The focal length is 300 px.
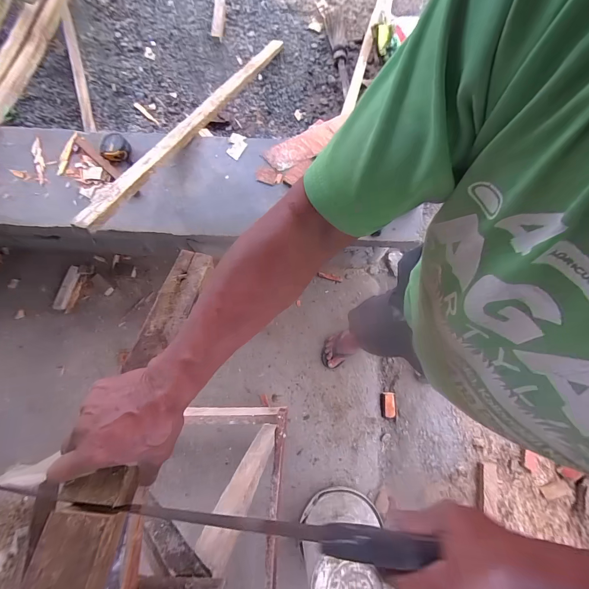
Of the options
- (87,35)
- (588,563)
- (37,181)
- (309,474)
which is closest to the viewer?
(588,563)

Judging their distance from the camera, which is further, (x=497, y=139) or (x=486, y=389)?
(x=486, y=389)

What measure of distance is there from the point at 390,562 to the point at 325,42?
1.907m

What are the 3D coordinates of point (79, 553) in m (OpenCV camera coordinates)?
(-0.176, 0.212, 0.243)

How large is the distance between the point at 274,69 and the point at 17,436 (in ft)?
6.316

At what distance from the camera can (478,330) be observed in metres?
0.259

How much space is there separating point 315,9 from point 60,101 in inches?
51.62

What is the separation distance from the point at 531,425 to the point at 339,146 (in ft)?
0.954

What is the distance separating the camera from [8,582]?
28.7cm

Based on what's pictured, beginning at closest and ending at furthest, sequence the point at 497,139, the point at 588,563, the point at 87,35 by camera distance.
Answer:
the point at 497,139
the point at 588,563
the point at 87,35

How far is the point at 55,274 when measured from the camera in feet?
4.604

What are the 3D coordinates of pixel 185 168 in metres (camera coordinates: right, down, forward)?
(-0.341, -0.396, 0.930)

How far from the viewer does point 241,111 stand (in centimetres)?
141.3

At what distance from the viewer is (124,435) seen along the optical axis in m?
0.260

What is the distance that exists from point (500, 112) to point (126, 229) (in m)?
0.966

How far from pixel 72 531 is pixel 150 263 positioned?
4.253 ft

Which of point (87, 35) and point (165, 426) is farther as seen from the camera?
point (87, 35)

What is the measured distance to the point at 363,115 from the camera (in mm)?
213

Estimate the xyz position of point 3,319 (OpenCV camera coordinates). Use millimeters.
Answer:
(-1293, 112, 1315)

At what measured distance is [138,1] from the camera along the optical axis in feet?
4.663

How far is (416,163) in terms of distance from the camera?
0.643 ft

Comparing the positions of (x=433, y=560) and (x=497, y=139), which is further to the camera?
(x=433, y=560)

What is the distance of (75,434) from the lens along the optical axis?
262 mm
